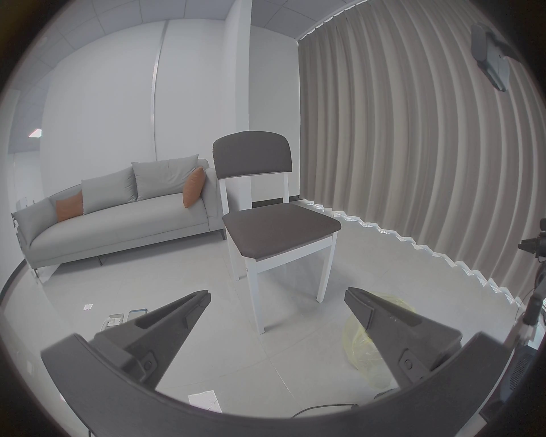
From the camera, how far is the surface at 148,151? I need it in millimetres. 1304 mm.
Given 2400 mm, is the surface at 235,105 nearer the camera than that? Yep.
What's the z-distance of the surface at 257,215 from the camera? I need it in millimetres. 607 mm.
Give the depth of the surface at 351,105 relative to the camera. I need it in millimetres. 1332 mm.
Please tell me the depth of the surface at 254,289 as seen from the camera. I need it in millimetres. 429 mm.
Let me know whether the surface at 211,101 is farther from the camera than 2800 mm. Nope.
